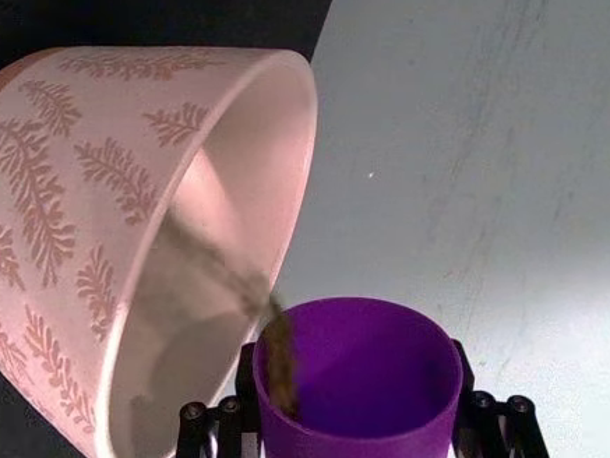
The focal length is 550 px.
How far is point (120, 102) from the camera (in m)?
0.13
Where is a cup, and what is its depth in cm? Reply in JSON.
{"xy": [110, 193], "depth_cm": 11.8}
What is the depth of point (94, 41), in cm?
19.9
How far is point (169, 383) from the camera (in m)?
0.20
